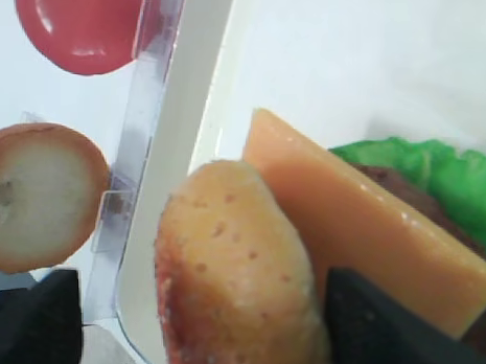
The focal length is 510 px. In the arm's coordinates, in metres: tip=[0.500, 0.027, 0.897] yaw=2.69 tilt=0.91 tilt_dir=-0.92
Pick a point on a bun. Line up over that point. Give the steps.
Bun: pixel (238, 348)
Going straight down, the gripper lands at: (201, 300)
Gap right in the picture: about 0.016 m
Gap up in the picture: about -0.006 m
Picture right, in the arm's axes = (cos(yaw), sin(yaw)) = (cos(2.69), sin(2.69)) = (-0.900, 0.436)
Picture up, in the arm's axes = (-sin(yaw), cos(yaw)) = (-0.436, -0.900)
Move = gap right * picture right + gap up * picture up = 0.016 * (-0.900, 0.436) + (-0.006) * (-0.436, -0.900) = (-0.012, 0.012) m
Target = tip + move = (0.500, 0.027) + (-0.012, 0.012) = (0.488, 0.039) m
Distance to move = sqrt((-0.012)^2 + 0.012^2) = 0.017 m
Lined up before moving (within 0.02 m)? 0.017 < 0.02, so yes
